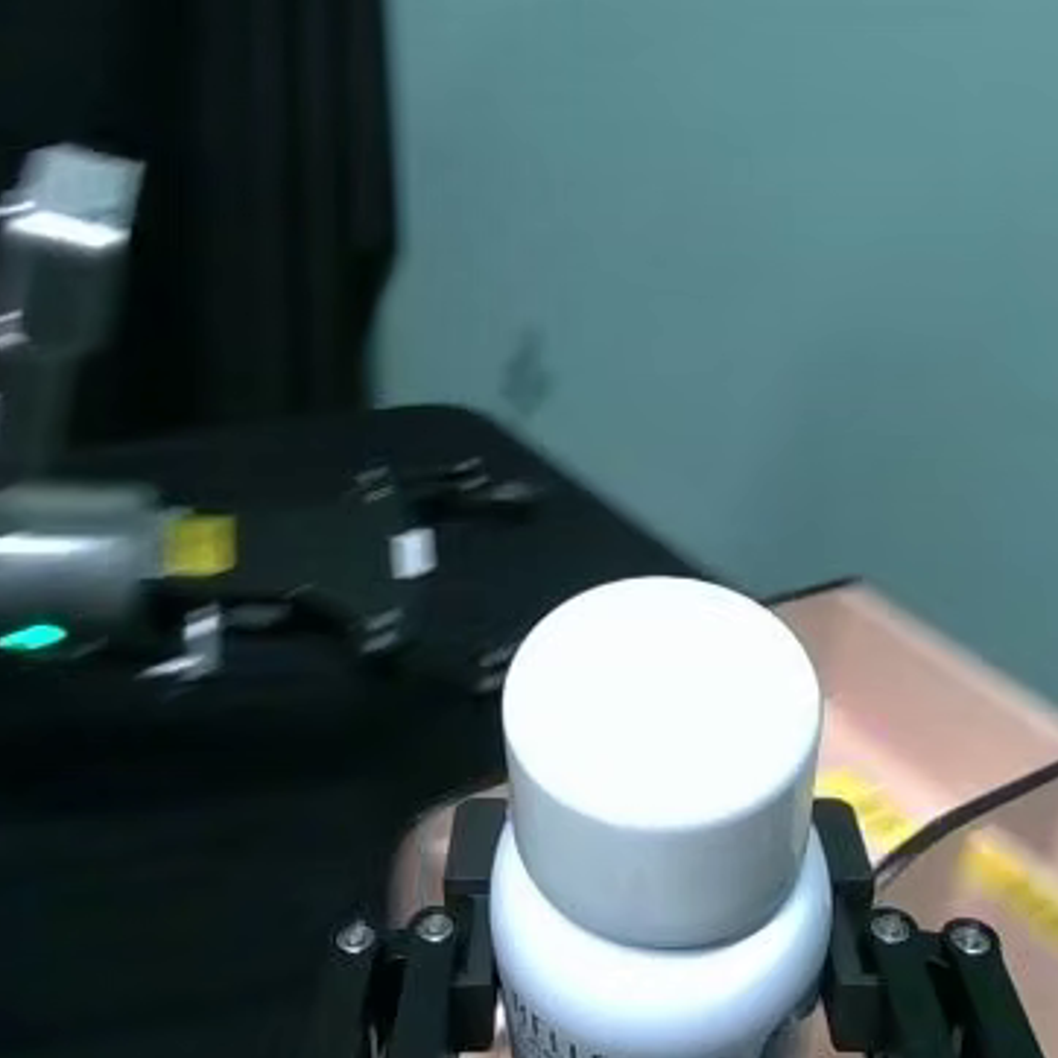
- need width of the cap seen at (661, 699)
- Somewhere near 31 millimetres.
